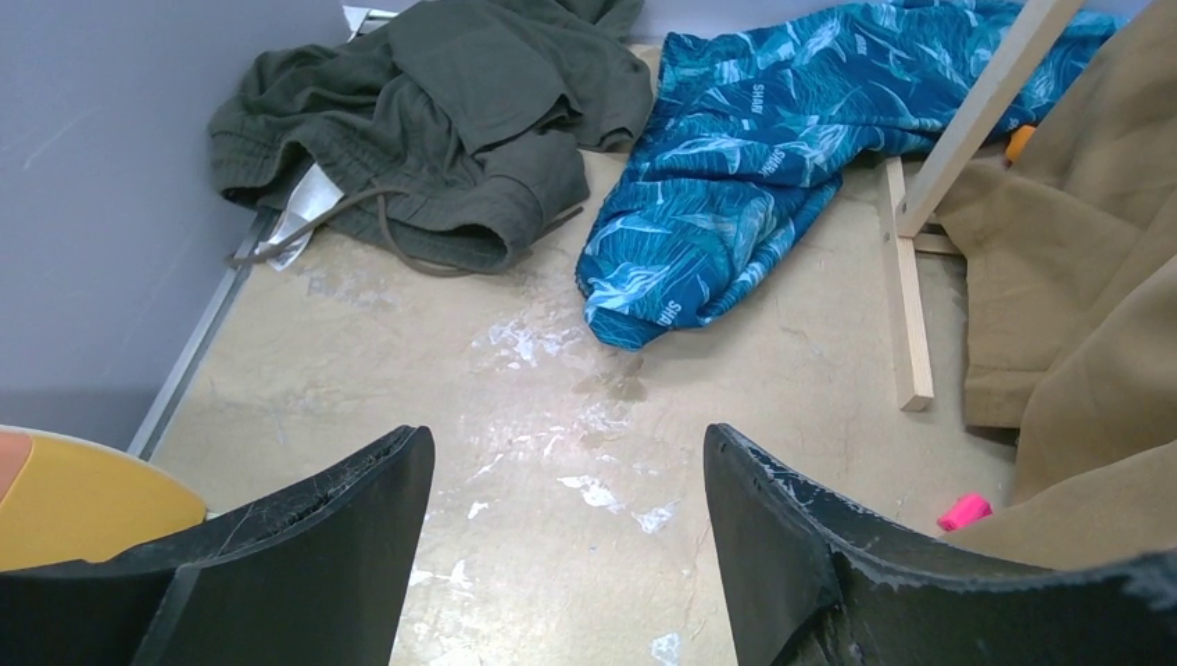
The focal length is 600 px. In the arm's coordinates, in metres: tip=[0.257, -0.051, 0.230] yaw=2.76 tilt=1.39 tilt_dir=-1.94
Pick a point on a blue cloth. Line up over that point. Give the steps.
Blue cloth: at (819, 89)
Where the gripper would land: (593, 589)
Error right in the picture ≈ 0.175 m
Error up in the picture ≈ 0.349 m
Picture right, in the arm's axes = (cos(yaw), sin(yaw)) = (cos(2.76), sin(2.76)) = (-0.928, 0.372)
Picture up, in the arm's axes = (-sin(yaw), cos(yaw)) = (-0.372, -0.928)
Move = error right * picture right + error up * picture up = 0.175 * (-0.928, 0.372) + 0.349 * (-0.372, -0.928) = (-0.292, -0.259) m
Target = tip + move = (0.257, -0.051) + (-0.292, -0.259) = (-0.035, -0.310) m
Distance to move = sqrt((-0.292)^2 + (-0.259)^2) = 0.390 m
Already lined up (within 0.02 m)? 0.390 >= 0.02, so no
